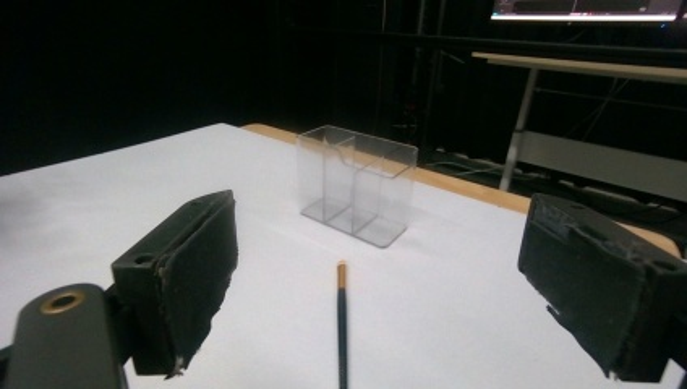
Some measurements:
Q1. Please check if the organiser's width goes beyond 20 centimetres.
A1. No.

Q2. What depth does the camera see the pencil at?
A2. About 29.0 centimetres.

